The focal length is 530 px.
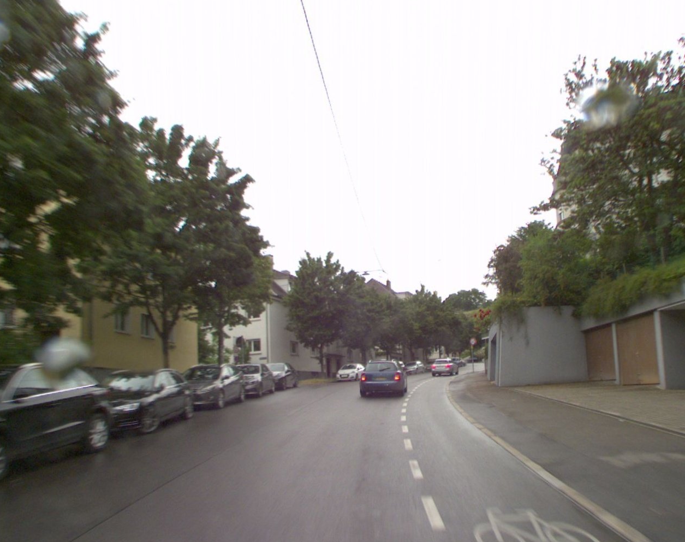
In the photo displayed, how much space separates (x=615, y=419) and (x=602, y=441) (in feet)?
8.11

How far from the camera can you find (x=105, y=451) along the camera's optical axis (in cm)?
895

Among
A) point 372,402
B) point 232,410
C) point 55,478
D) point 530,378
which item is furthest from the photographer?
point 530,378

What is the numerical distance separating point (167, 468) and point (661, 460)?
6505mm

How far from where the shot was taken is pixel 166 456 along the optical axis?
801cm

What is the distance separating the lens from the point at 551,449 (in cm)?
750

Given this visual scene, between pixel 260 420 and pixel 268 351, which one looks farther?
pixel 268 351

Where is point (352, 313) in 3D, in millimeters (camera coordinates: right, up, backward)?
(858, -3883, -46168)

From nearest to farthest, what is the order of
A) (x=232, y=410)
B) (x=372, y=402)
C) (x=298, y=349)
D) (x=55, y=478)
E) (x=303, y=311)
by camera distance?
(x=55, y=478), (x=232, y=410), (x=372, y=402), (x=303, y=311), (x=298, y=349)

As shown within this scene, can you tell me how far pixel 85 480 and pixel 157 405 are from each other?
6001mm

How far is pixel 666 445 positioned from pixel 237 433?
294 inches

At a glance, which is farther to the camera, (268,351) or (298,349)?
(298,349)

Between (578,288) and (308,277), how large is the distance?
81.2 ft

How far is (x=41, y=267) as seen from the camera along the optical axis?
11.9 meters

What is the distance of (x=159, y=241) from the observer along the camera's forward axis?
1797cm

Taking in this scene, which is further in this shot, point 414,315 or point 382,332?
point 414,315

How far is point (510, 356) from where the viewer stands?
74.3ft

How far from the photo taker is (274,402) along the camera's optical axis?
18.2 meters

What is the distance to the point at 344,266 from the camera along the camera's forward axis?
44.4 meters

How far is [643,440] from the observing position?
7.69 metres

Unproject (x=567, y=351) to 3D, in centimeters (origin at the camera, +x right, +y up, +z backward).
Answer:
(974, -351, -2256)

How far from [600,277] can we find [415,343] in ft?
151

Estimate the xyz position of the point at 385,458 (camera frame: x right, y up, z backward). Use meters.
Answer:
(0.61, -2.69, -7.35)
